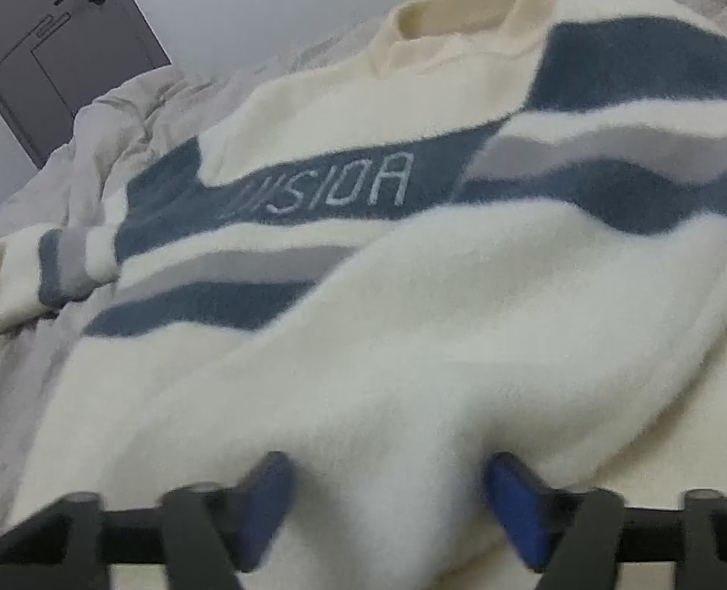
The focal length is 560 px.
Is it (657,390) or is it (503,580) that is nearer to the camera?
(503,580)

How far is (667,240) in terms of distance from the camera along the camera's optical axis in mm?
195

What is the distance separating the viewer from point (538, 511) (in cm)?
9.3

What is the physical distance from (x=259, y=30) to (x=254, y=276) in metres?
1.227

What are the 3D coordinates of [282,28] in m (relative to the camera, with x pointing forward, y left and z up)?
(1.291, 0.206, 0.669)

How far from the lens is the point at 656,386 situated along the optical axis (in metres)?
0.160

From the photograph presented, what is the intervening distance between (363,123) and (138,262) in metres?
0.200

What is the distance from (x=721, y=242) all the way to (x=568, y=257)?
0.205 feet

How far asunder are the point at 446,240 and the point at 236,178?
265mm

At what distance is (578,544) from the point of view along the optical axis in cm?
7.2

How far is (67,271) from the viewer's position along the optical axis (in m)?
0.440

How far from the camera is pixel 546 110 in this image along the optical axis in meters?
0.304

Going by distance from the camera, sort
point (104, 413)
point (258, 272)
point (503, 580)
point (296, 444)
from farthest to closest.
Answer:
1. point (258, 272)
2. point (104, 413)
3. point (296, 444)
4. point (503, 580)

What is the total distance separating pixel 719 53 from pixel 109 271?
0.454 meters

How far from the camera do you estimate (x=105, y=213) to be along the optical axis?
0.535 meters

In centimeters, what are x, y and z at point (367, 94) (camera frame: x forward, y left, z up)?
(46.3, -0.2, 17.3)

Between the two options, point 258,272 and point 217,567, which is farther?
point 258,272

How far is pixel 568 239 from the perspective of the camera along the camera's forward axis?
0.714 ft

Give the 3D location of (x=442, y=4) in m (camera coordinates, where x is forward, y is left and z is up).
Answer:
(0.479, -0.071, 0.276)

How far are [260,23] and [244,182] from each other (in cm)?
107.6

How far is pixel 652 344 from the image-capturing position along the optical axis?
0.551 feet

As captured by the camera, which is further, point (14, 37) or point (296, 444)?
point (14, 37)

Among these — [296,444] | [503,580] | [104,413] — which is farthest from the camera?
[104,413]
